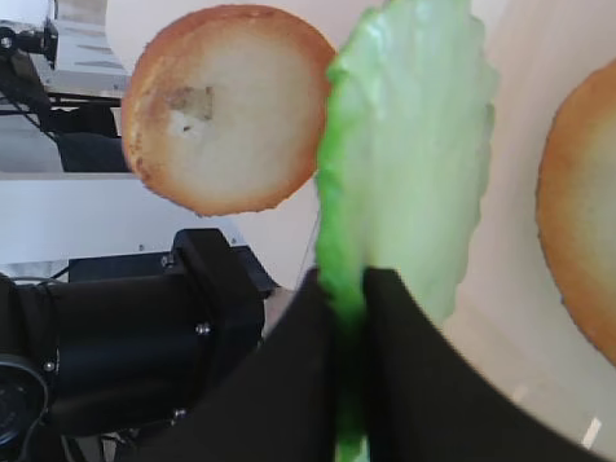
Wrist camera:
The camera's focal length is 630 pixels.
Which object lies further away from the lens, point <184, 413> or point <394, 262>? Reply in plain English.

Point <184, 413> is deeper.

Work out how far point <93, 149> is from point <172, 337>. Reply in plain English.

The distance is about 0.918 m.

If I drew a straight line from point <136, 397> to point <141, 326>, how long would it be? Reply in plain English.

My estimate is 0.046 m.

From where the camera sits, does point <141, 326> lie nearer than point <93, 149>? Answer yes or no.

yes

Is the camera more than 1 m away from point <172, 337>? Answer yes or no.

no

